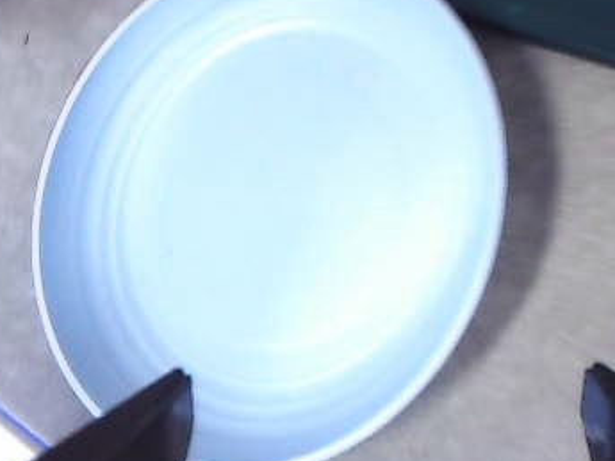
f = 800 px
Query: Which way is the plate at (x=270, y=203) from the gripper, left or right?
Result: Left
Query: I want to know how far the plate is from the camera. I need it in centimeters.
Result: 31.6 cm
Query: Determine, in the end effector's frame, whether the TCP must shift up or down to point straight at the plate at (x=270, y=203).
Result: Down
